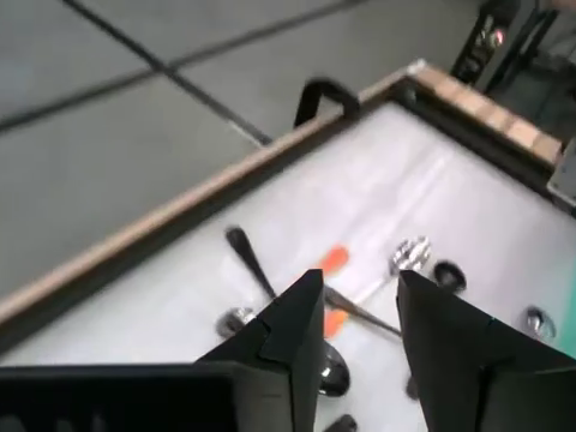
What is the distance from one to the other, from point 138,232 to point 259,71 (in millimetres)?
1948

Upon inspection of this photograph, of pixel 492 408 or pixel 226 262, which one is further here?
pixel 226 262

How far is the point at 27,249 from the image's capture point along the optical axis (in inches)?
52.23

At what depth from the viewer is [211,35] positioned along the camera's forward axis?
231.1 cm

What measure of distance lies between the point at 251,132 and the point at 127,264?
152.5cm

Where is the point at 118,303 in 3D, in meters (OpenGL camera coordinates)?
(-0.147, -0.076, -0.353)

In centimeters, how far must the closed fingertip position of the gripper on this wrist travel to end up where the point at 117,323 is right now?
29.5

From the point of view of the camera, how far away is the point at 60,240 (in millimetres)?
1360

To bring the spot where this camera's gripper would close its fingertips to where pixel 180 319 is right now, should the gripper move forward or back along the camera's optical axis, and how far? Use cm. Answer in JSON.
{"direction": "forward", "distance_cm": 24.5}

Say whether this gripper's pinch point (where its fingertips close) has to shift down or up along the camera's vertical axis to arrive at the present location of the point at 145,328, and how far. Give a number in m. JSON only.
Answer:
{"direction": "down", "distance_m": 0.076}

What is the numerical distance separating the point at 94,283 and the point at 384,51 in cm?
263.6

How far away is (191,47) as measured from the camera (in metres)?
2.204

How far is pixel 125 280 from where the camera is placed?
36.8 cm

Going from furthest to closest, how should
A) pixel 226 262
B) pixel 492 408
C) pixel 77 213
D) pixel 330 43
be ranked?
1. pixel 330 43
2. pixel 77 213
3. pixel 226 262
4. pixel 492 408

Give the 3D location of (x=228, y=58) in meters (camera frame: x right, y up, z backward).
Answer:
(-0.323, 0.875, -2.198)

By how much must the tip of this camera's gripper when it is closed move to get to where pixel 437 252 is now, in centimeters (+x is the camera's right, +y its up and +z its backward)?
(15.7, -2.3, -34.0)

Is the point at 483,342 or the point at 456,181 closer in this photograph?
the point at 483,342

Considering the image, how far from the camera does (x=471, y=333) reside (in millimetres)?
66

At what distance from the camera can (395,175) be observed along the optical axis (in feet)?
1.711

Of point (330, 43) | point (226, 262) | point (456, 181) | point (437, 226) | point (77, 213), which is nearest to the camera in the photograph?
point (226, 262)

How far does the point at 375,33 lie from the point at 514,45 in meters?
1.226

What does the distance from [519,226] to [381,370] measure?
304 mm

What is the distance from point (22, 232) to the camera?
53.56 inches

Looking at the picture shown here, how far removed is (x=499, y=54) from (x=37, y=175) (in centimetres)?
198.8

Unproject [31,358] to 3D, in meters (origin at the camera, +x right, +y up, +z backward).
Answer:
(-0.196, -0.110, -0.316)

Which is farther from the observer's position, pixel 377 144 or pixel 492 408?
pixel 377 144

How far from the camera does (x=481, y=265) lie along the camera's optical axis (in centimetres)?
44.5
